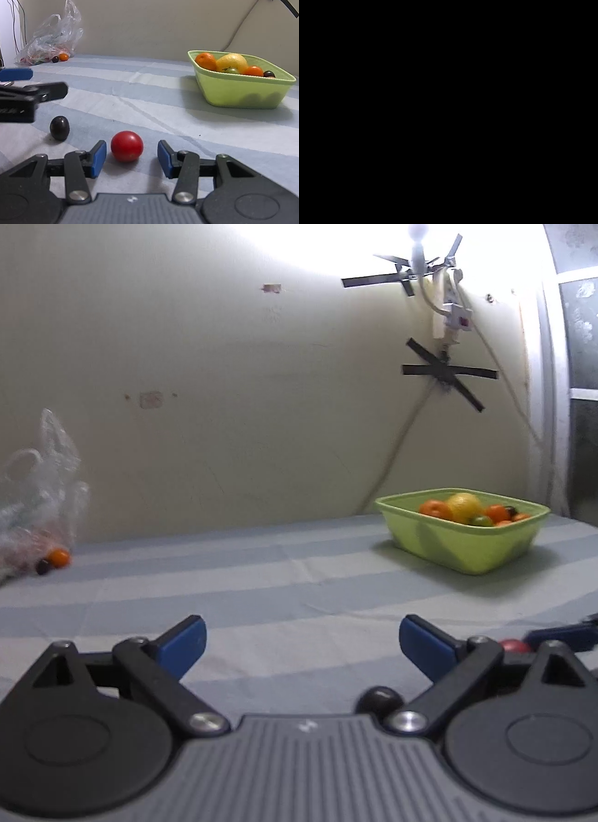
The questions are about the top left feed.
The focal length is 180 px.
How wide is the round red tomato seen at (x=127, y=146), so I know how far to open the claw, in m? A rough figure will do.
0.03 meters
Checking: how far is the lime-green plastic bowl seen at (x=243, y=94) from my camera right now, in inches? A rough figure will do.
8 inches
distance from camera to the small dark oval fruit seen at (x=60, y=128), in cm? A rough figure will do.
19 centimeters
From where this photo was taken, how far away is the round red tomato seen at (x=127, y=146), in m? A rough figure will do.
0.13 meters
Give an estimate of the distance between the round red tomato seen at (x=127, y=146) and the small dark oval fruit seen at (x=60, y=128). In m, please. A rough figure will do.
0.09 meters
